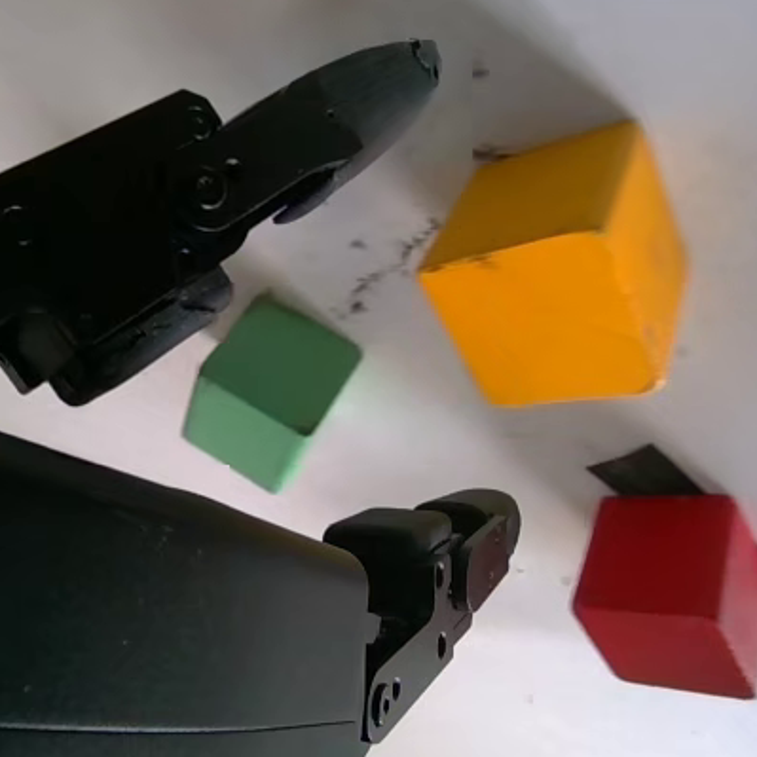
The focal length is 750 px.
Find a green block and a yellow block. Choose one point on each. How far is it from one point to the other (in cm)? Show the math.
Green block: pixel (274, 391), depth ≈ 26.1 cm
Yellow block: pixel (556, 264), depth ≈ 16.2 cm
Difference across the image ≈ 7.2 cm
Depth difference = 26.1 - 16.2 = 9.9 cm
Total distance = sqrt(difference across the image^2 + depth difference^2) = sqrt(7.2^2 + 9.9^2) = 12.2 cm
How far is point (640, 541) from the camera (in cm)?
25.0
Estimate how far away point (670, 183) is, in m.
0.189
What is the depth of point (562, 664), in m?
0.370
